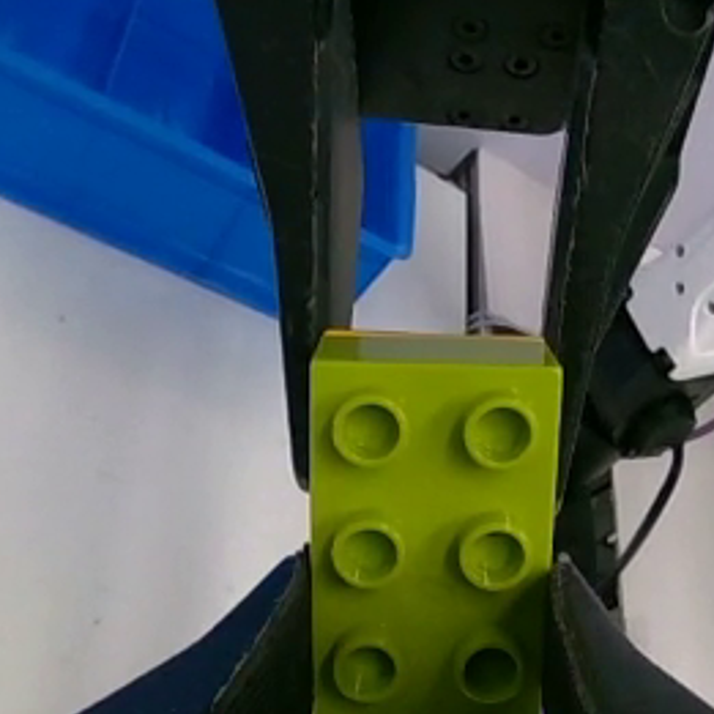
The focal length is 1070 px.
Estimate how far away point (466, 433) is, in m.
0.133
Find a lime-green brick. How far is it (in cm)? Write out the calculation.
Location: (430, 501)
Endpoints: (313, 568), (545, 574)
Apparent size = √((545 − 313)² + (574 − 568)²) = 232 px
Actual size ≈ 3.0 cm
Distance = focal length × actual size / apparent size = 1070 × 3.0 / 232 = 13.8 cm
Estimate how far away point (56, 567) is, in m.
0.464
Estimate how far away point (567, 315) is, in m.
0.160
